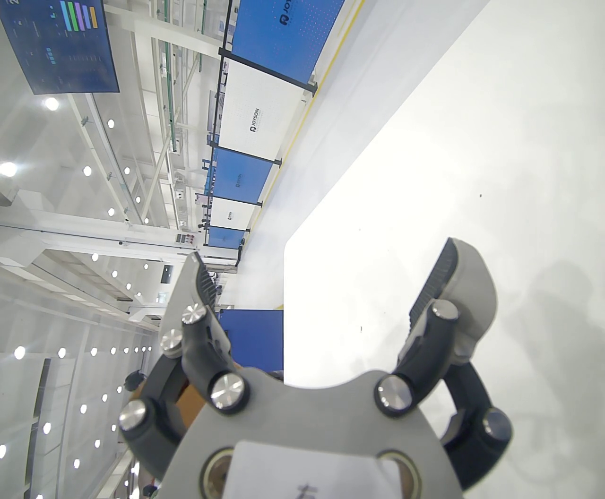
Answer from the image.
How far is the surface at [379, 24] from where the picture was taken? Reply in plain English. The z-distance from the camera to the surface at [379, 24] is 6 feet.
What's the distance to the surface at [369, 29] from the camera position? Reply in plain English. From where the picture was taken, the surface at [369, 29] is about 7 feet away.
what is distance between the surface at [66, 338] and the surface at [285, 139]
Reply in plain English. A straight line from the surface at [66, 338] to the surface at [285, 139] would be 19 feet long.
